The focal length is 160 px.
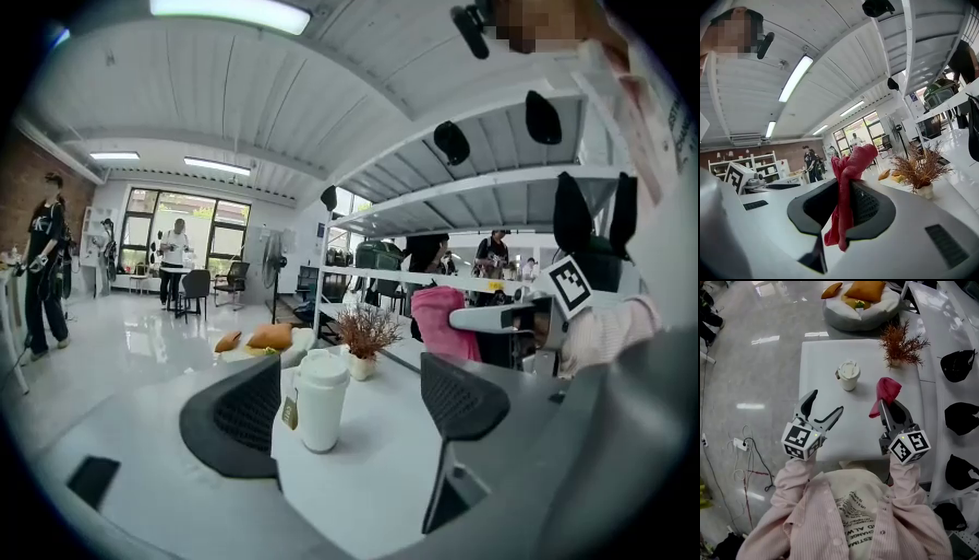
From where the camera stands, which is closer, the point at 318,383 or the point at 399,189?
the point at 318,383

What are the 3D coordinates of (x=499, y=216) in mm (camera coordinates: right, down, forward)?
(893, -374, 771)

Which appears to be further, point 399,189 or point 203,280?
point 203,280

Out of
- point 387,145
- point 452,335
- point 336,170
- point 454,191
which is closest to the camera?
point 452,335

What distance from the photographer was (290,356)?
3.533ft

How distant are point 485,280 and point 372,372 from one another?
0.522m

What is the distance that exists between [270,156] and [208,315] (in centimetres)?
293.5

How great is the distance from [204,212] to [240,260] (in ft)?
5.315

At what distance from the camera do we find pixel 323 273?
1.542 meters

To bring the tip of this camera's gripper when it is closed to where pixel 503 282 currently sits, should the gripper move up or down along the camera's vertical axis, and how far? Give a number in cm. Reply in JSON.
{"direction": "up", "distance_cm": 3.9}

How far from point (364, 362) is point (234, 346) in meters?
1.300

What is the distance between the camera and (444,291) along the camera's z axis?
0.195m

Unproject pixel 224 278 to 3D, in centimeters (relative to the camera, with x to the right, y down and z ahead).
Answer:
(-290.6, -0.4, 318.8)

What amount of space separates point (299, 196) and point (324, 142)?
2.314 m

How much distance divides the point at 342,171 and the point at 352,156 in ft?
1.027

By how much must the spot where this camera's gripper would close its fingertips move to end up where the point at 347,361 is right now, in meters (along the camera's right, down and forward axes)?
(-0.021, 0.220, 0.399)

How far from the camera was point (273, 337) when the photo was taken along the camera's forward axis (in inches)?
52.33

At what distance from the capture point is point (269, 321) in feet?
8.734

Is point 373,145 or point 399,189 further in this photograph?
point 373,145

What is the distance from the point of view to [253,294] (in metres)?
3.627

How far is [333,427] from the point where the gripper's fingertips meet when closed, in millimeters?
244

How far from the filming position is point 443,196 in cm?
67.8

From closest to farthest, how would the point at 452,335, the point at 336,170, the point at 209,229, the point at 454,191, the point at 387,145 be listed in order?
the point at 452,335 < the point at 454,191 < the point at 387,145 < the point at 336,170 < the point at 209,229

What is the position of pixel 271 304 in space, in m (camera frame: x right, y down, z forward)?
(-1.836, 0.598, 3.532)

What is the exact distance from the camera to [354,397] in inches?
15.89

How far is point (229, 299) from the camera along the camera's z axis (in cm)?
324.6

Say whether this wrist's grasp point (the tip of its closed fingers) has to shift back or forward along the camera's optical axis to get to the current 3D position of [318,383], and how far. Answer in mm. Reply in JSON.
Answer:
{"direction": "forward", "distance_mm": 99}
